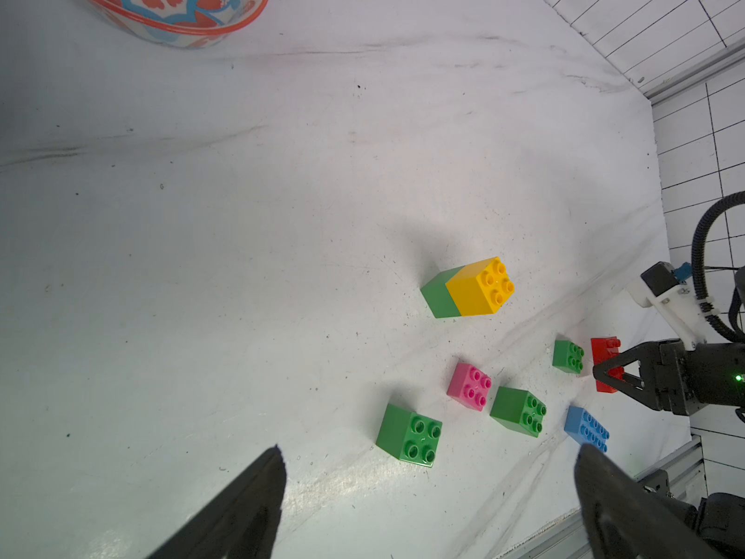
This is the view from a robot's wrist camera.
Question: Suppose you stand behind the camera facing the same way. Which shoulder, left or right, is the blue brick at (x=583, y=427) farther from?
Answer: left

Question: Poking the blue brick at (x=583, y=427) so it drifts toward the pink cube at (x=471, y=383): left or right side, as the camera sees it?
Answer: right

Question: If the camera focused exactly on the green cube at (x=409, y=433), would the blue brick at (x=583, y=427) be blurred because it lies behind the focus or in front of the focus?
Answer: behind the focus

